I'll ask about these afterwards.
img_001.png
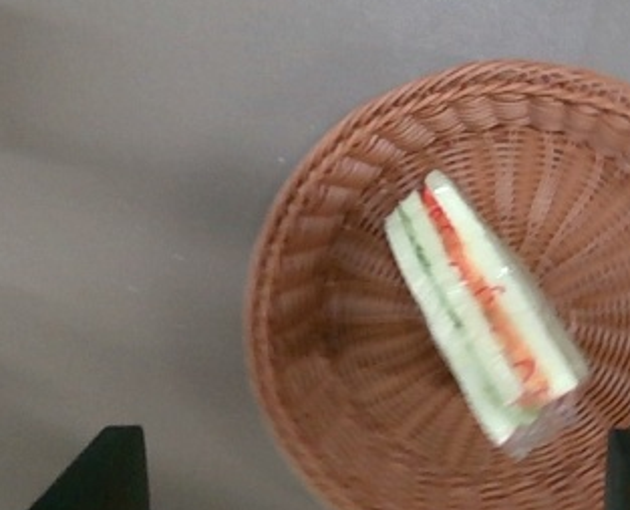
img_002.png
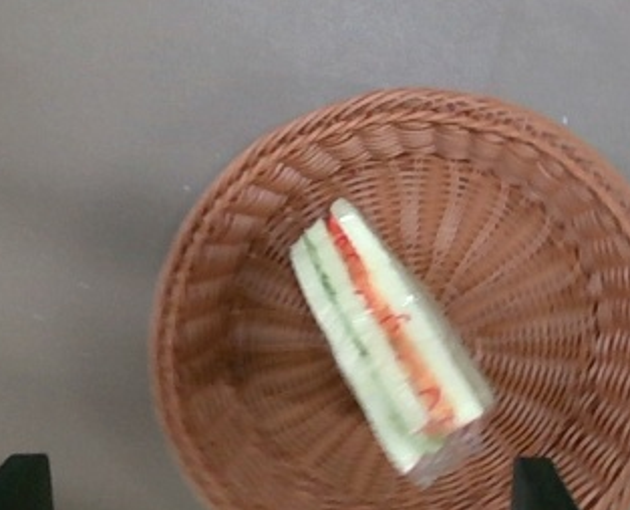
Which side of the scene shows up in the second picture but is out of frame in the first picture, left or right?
right

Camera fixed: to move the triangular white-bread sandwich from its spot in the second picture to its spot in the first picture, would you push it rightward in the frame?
yes

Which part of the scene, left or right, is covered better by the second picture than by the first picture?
right

